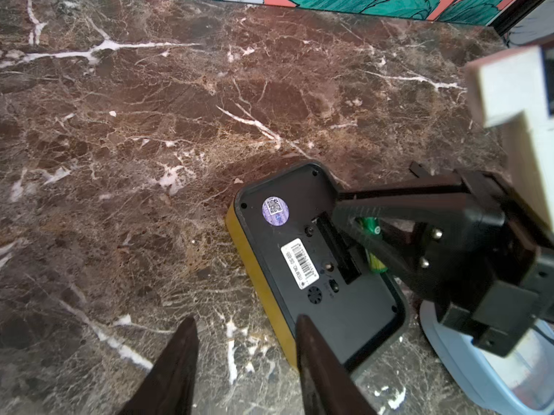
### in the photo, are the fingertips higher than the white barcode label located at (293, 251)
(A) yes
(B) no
B

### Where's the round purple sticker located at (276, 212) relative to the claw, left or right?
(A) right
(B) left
A

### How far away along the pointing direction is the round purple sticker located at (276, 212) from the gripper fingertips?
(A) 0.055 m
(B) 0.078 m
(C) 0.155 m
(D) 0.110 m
D

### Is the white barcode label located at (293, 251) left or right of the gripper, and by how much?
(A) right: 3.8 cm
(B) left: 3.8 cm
A

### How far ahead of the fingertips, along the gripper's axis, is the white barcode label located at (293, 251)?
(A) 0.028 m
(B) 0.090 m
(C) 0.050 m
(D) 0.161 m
B

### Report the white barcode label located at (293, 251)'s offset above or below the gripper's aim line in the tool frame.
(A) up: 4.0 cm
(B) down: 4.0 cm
B

